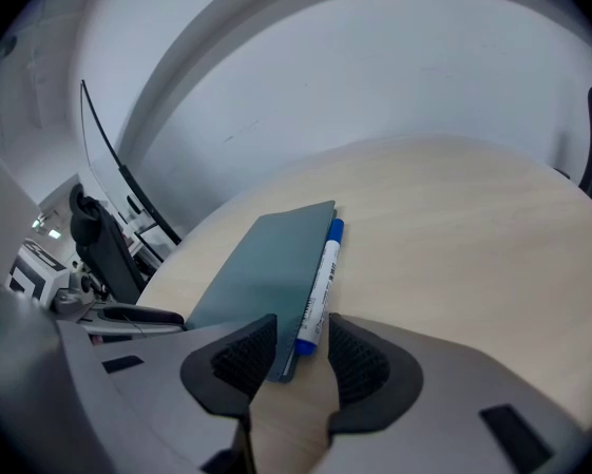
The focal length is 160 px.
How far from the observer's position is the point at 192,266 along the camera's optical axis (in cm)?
30.5

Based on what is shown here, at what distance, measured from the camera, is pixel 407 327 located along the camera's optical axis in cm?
9.3

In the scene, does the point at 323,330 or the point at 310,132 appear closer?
the point at 323,330

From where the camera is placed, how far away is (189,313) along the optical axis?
0.645 ft

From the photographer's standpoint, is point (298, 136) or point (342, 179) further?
point (298, 136)

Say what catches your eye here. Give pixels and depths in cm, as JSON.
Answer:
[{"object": "teal-grey notebook", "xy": [263, 271], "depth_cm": 18.1}, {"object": "blue-and-white marker", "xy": [323, 286], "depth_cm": 13.4}]

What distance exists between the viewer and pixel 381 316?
10.6 centimetres

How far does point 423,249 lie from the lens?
0.423ft

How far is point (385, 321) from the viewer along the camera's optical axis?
0.102 meters

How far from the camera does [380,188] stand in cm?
24.0

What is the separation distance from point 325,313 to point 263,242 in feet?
0.455

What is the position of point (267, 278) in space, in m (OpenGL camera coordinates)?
(-0.031, -0.045, -0.169)

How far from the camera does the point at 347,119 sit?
0.531 metres

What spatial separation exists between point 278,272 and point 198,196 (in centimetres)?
119.6

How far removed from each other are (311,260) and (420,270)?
102 millimetres

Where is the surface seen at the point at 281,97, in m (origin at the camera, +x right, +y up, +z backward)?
(-0.063, 0.578, -0.536)

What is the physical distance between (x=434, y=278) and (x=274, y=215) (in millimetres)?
243

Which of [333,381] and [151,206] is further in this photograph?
[151,206]
